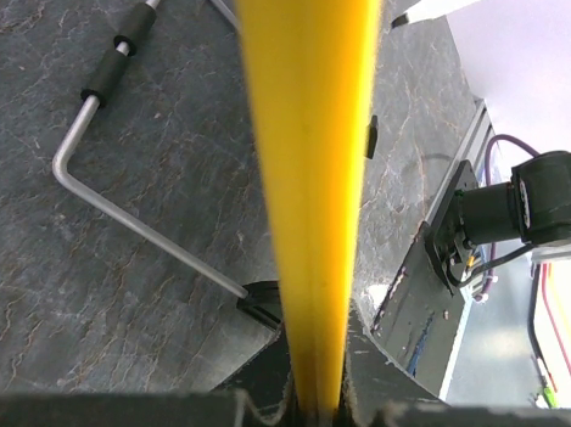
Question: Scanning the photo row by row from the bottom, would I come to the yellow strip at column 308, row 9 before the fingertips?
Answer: No.

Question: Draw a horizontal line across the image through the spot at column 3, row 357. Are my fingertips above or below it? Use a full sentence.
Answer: In the image, the fingertips are above the spot at column 3, row 357.

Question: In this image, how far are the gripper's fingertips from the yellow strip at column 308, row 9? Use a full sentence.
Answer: The Euclidean distance from the gripper fingertips to the yellow strip at column 308, row 9 is 12.1 cm.

